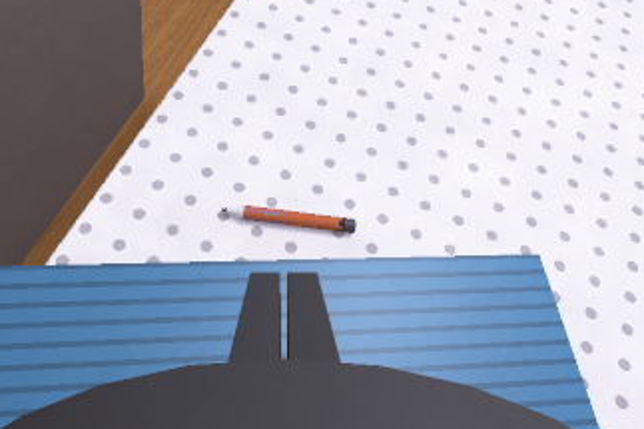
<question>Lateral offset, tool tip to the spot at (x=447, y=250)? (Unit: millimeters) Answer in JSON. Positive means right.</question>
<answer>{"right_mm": 119}</answer>
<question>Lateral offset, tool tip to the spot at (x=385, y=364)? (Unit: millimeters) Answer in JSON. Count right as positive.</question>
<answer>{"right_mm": 67}</answer>
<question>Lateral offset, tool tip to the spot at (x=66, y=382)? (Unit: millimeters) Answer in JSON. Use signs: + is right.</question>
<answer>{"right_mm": -123}</answer>
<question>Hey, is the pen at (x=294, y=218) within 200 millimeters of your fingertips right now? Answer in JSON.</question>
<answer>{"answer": false}</answer>
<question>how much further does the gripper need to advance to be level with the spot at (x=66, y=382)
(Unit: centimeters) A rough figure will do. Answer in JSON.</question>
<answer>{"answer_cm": 20}</answer>
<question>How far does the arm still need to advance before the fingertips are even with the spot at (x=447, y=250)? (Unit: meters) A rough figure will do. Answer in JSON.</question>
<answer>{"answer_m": 0.30}</answer>
